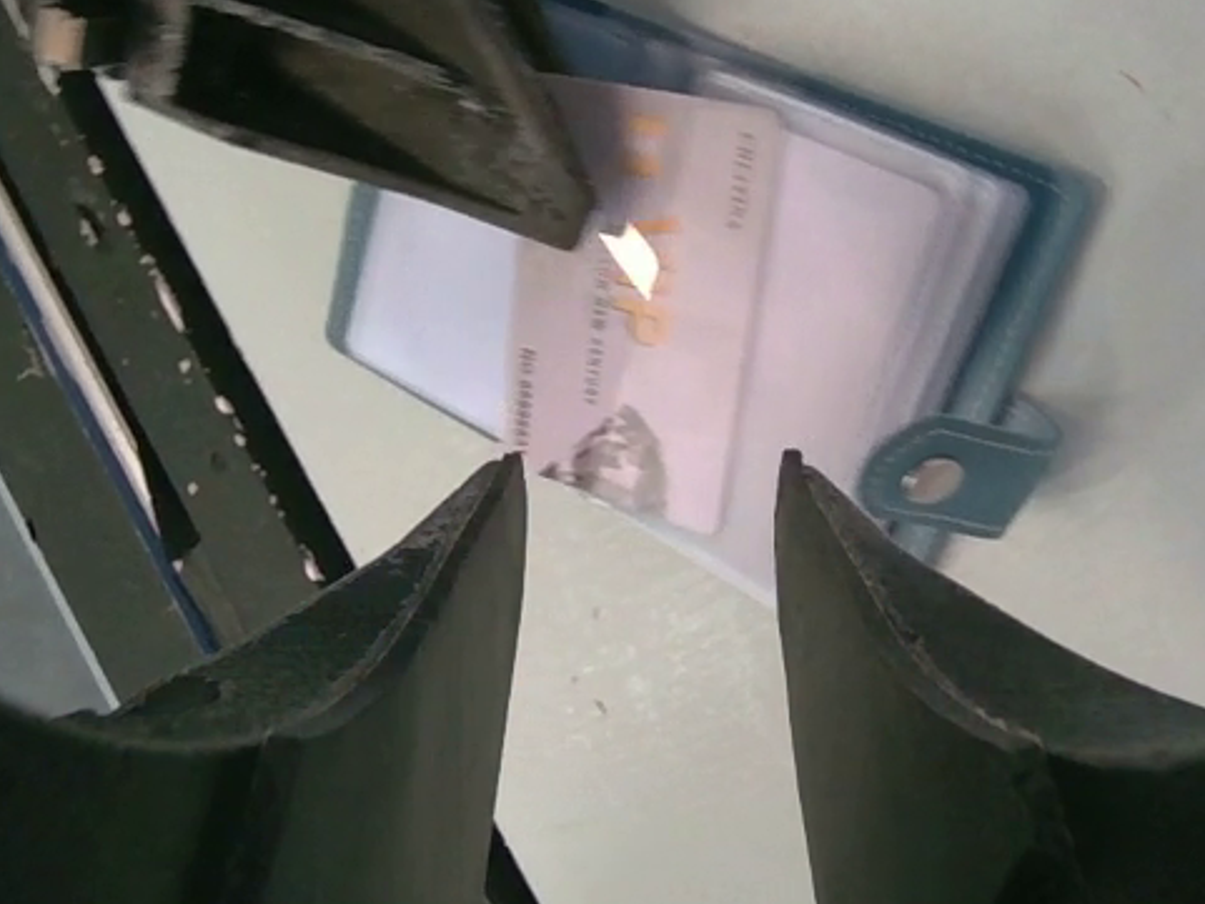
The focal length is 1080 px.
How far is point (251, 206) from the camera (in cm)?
28.8
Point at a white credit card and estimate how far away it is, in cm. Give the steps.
Location: (630, 354)
Edges: (603, 499), (669, 94)
Size in pixels = √((669 - 603)² + (499 - 94)²) = 410 px
Physical size ≈ 8.5 cm
Depth = focal length × physical size / size in pixels = 1080 × 8.5 / 410 = 22.4 cm
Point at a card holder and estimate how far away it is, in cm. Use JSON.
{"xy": [948, 474], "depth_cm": 17.4}
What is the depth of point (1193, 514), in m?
0.189
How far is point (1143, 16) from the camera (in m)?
0.176
